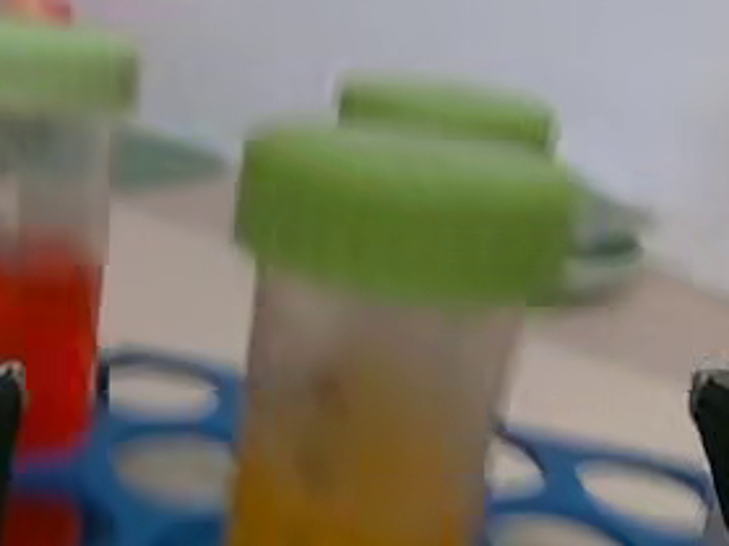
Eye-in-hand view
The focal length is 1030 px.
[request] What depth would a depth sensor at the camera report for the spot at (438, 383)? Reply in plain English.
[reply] In camera coordinates, the spot at (438, 383) has a depth of 0.095 m.
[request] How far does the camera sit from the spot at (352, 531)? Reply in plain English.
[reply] From where the picture was taken, the spot at (352, 531) is about 0.098 m away.
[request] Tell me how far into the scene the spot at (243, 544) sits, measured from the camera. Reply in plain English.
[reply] The camera sees the spot at (243, 544) at a depth of 0.105 m.
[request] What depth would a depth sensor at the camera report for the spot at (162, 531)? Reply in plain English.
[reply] The estimated depth of the spot at (162, 531) from the camera is 0.159 m.
